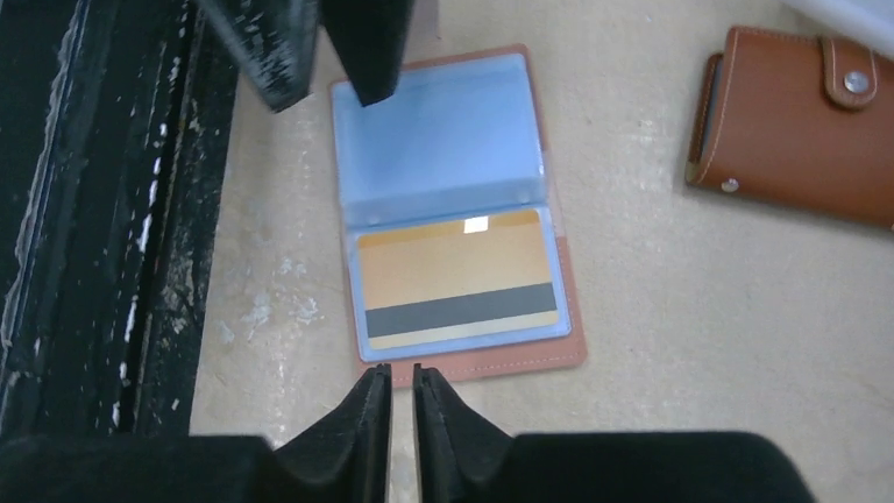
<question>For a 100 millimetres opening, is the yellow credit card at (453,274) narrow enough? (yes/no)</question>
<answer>yes</answer>
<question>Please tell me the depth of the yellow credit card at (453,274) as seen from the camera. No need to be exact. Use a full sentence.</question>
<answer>The photo places the yellow credit card at (453,274) at a depth of 232 millimetres.</answer>
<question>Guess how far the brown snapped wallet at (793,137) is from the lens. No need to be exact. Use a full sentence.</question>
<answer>The depth of the brown snapped wallet at (793,137) is 219 millimetres.</answer>
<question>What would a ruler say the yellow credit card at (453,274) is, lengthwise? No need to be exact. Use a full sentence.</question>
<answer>Along its longest axis, the yellow credit card at (453,274) measures 86 millimetres.</answer>
